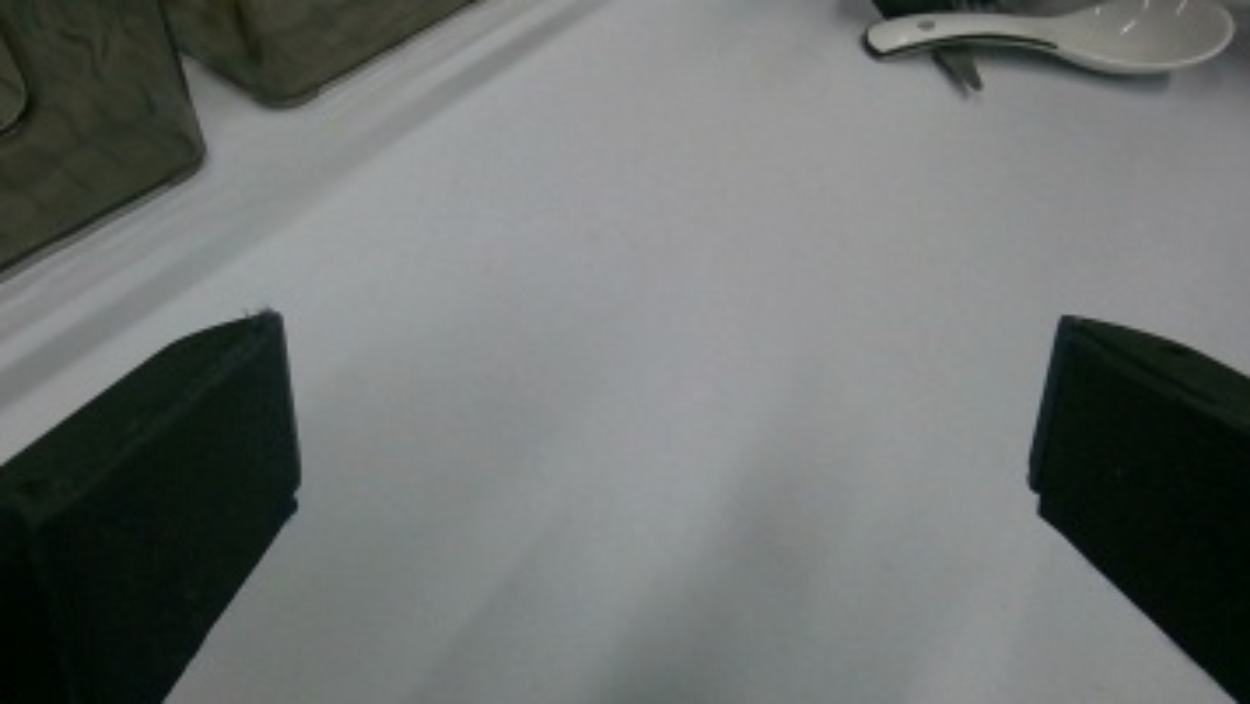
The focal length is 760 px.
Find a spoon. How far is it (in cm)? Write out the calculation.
Position in the image: (1139, 36)
Opposite edges: (866, 35), (1230, 35)
Span in the image = 1230 - 866 = 364 px
True span ≈ 13.2 cm
Distance from the camera = focal length × true span / span in the image = 760 × 13.2 / 364 = 27.6 cm
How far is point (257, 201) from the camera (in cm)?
19.5
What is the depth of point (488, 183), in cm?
20.9
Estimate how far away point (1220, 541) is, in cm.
6.6
